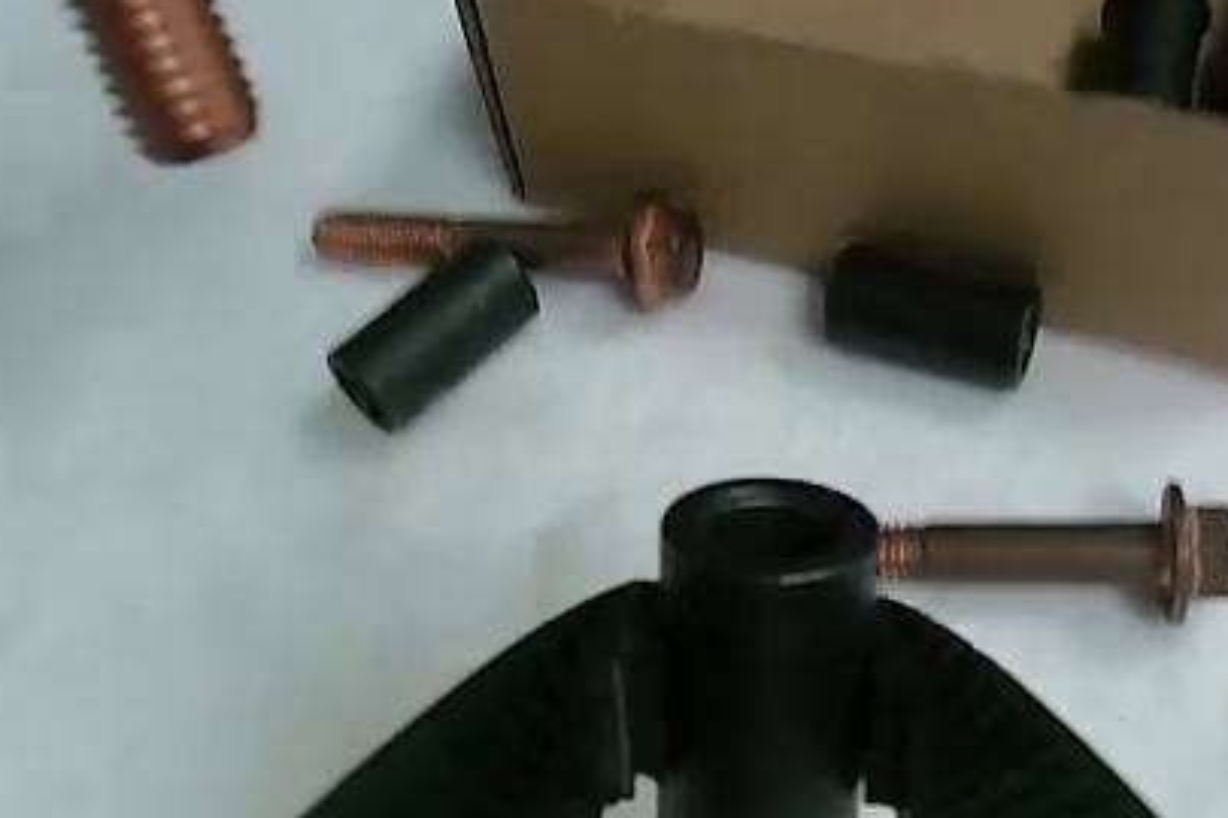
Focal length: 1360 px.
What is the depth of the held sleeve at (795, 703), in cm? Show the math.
Real span ≈ 1.9 cm
Opposite edges: (672, 698), (869, 707)
Span in pixels = √((869 - 672)² + (707 - 698)²) = 197 px
Distance = focal length × real span / span in pixels = 1360 × 1.9 / 197 = 13.1 cm
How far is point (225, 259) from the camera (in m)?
0.266
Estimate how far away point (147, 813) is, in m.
0.199
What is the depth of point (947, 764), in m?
0.108
